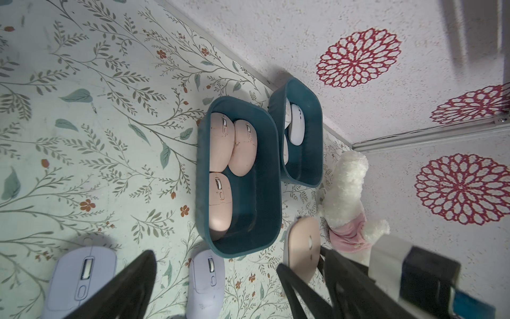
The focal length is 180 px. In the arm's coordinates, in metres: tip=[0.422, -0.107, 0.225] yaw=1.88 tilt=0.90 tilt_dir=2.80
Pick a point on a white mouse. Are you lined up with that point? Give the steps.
White mouse: at (296, 127)
Spot straight below the gripper: (153, 220)
Offset right in the picture ~ 0.339 m
Offset up in the picture ~ 0.207 m
Picture right, in the arm's axes = (cos(yaw), sin(yaw)) = (cos(1.88), sin(1.88)) = (-0.304, 0.953)
Picture up, in the arm's axes = (-sin(yaw), cos(yaw)) = (-0.953, -0.304)
Move = offset right * picture right + offset up * picture up = 0.339 * (-0.304, 0.953) + 0.207 * (-0.953, -0.304) = (-0.300, 0.260) m
New position = tip + move = (0.422, -0.107) + (-0.300, 0.260) = (0.122, 0.153) m
Length of the move = sqrt((-0.300)**2 + 0.260**2) = 0.397 m
Lined up (within 0.02 m)? 0.397 >= 0.02, so no
